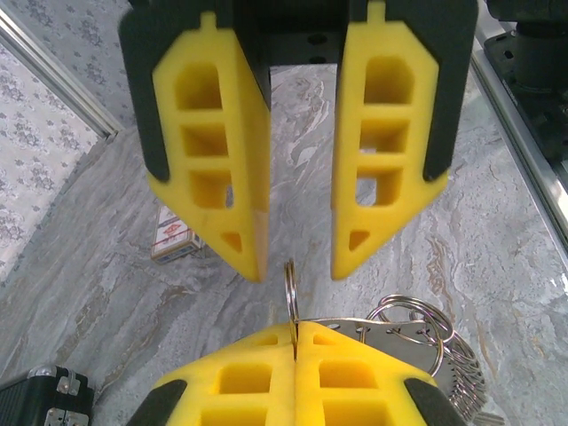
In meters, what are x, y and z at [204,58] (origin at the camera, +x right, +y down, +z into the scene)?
(-0.018, -0.033, 0.074)

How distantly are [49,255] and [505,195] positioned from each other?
61.9 cm

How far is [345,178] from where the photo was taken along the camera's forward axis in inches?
3.16

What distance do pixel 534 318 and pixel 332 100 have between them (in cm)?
34.8

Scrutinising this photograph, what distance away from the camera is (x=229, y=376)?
2.83 inches

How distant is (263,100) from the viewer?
108mm

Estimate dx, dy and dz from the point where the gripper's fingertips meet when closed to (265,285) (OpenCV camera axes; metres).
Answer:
(-0.023, 0.034, 0.244)

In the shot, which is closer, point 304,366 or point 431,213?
point 304,366

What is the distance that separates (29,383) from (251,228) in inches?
12.94

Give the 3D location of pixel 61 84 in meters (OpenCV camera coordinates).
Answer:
(-0.471, -0.267, 0.715)

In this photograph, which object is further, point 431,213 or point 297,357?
point 431,213

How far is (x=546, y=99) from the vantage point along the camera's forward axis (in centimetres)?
32.0

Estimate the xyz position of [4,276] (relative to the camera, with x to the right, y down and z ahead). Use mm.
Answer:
(-460, 102, 559)

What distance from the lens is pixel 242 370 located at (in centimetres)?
7.2

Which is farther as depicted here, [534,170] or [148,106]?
[534,170]

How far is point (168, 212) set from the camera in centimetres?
44.3

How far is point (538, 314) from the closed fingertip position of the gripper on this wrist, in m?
0.217

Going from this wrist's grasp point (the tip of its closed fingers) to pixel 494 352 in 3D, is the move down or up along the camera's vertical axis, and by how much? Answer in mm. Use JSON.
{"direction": "down", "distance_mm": 57}

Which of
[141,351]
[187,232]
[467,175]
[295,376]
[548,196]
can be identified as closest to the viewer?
[295,376]

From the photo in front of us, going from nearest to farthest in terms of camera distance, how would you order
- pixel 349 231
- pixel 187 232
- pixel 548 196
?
pixel 349 231 → pixel 548 196 → pixel 187 232

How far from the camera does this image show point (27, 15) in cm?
63.2

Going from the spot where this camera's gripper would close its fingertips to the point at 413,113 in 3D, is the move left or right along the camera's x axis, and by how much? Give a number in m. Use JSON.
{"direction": "right", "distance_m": 0.026}

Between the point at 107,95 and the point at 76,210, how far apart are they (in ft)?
1.006

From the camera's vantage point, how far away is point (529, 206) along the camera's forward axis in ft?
0.904

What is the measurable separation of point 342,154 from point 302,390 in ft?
0.160

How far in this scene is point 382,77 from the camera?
7.9cm

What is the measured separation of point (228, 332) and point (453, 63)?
0.301 meters
